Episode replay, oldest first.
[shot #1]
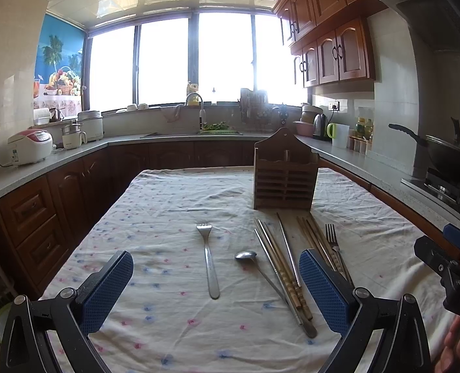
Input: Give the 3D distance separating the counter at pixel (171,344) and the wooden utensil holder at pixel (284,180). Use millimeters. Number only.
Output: 380
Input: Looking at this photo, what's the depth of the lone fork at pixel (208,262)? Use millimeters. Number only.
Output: 289
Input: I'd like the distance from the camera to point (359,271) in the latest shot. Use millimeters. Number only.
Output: 253
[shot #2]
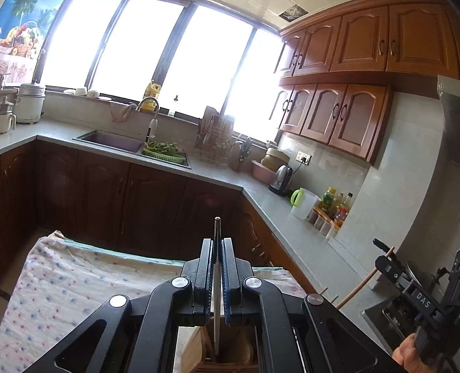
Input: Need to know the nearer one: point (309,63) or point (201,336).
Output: point (201,336)
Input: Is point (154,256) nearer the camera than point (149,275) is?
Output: No.
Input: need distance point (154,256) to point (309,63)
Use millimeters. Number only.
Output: 1787
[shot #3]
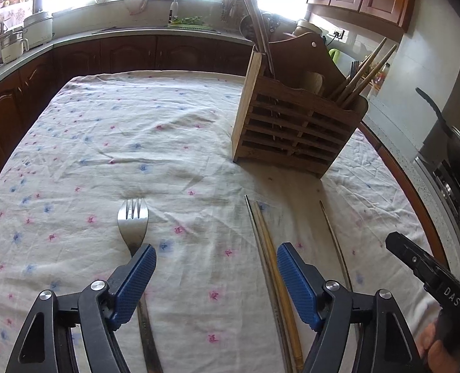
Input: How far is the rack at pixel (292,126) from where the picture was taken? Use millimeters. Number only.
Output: 219
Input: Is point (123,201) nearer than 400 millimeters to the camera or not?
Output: Yes.
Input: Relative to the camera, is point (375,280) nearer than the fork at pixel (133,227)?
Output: No.
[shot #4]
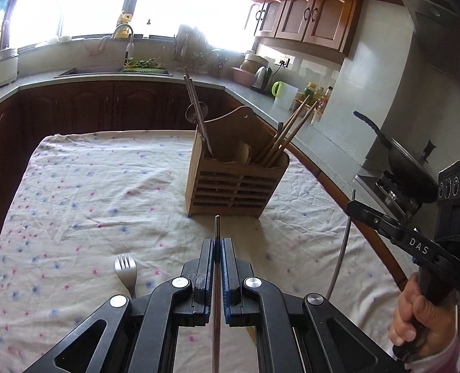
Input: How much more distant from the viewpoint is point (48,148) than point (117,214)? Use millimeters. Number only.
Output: 53
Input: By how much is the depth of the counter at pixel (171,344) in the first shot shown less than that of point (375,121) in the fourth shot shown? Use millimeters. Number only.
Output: 526
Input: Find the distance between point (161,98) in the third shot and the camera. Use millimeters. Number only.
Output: 331
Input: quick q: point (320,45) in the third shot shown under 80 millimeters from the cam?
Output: No.
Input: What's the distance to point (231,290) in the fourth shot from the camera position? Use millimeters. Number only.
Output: 71
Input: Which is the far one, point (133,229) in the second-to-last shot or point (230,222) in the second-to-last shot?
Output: point (230,222) in the second-to-last shot
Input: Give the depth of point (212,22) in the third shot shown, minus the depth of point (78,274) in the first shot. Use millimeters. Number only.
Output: 923
